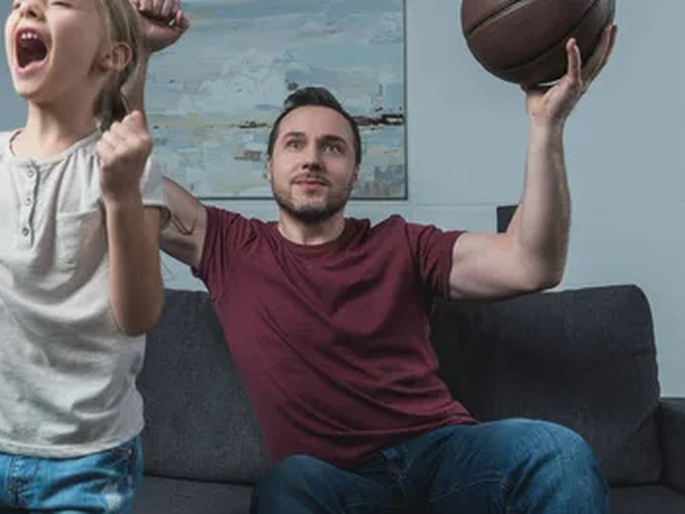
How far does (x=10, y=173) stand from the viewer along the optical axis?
97cm

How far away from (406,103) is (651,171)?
27.5 inches

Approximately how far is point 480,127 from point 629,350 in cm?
80

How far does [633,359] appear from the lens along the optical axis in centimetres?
176

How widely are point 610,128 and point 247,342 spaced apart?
131 centimetres

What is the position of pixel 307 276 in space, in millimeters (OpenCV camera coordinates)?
(-71, 38, 1561)

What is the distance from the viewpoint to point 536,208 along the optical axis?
1479 millimetres

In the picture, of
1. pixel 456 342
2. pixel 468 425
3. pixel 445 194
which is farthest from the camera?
pixel 445 194

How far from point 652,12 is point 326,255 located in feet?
4.34

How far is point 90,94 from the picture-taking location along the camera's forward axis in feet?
3.33

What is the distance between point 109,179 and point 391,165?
1.48 metres

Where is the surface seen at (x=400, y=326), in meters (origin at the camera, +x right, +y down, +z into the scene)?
(0.11, 0.14, 1.56)

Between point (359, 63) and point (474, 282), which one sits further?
point (359, 63)

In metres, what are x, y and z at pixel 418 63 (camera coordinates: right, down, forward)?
(0.22, -0.56, 2.28)

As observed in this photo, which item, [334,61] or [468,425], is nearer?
[468,425]

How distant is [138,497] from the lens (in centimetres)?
147

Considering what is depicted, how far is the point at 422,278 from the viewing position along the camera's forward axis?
1627 mm

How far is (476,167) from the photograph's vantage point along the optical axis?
225 cm

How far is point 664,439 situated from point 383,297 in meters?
0.70

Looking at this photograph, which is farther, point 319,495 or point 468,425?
point 468,425

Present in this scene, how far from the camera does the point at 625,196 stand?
2251mm

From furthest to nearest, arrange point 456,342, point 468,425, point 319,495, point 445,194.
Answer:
point 445,194 > point 456,342 > point 468,425 > point 319,495

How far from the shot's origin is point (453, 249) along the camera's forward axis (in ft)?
5.31
